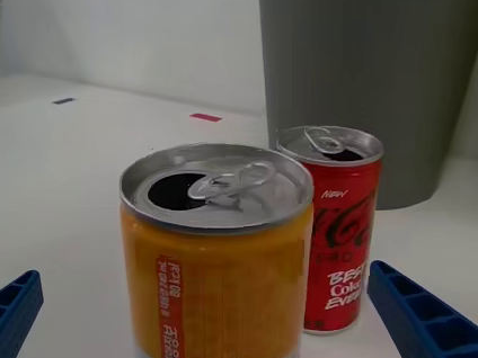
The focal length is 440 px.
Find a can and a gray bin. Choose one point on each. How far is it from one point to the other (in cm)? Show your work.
Can: at (218, 263), depth ≈ 10.1 cm
Gray bin: at (387, 20), depth ≈ 30.3 cm
Gap across the image ≈ 16.8 cm
Depth gap = 30.3 - 10.1 = 20.2 cm
Straight-line distance = √(gap across the image² + depth gap²) = √(16.8² + 20.2²) = 26.3 cm
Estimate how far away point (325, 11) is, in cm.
31.7
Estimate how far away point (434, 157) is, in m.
0.368
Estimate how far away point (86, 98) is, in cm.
72.6
